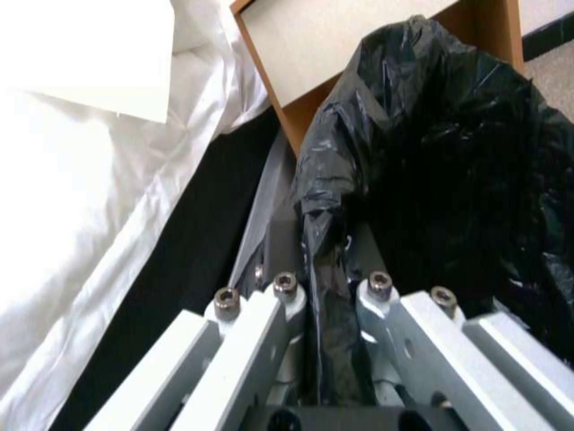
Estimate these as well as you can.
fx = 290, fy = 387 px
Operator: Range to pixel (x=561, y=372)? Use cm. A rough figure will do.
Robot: 6 cm.
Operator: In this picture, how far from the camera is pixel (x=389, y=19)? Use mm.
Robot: 447 mm.
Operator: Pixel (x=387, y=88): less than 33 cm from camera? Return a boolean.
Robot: True
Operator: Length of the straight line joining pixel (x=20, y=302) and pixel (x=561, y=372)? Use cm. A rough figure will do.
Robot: 30 cm.
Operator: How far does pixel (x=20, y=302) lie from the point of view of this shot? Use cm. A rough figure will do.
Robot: 21 cm.
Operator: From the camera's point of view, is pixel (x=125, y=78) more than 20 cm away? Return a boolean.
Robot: True
